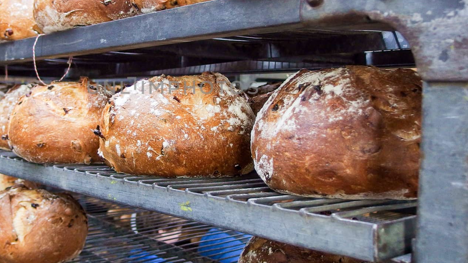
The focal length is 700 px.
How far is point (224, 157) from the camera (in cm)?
111.1
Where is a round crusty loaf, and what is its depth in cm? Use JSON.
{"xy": [342, 134], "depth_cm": 91.6}
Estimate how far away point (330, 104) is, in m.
0.938
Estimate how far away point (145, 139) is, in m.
1.113
